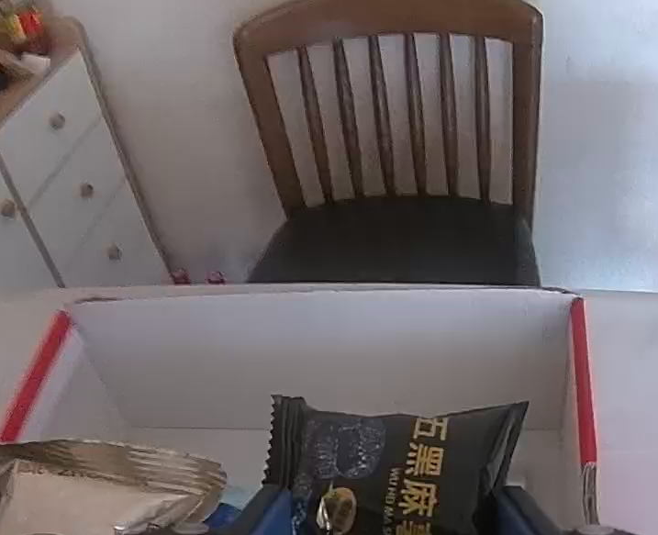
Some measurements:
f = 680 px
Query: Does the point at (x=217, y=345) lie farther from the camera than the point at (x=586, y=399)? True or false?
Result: True
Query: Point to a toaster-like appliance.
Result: This photo doesn't show any toaster-like appliance.
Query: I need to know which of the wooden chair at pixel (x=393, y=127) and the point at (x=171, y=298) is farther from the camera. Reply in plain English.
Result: Between the point at (x=171, y=298) and the wooden chair at pixel (x=393, y=127), the one that lies farther from the camera is the wooden chair at pixel (x=393, y=127).
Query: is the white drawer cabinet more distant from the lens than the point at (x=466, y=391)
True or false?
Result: True
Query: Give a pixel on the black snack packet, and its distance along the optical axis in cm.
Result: (x=400, y=484), 13.9 cm
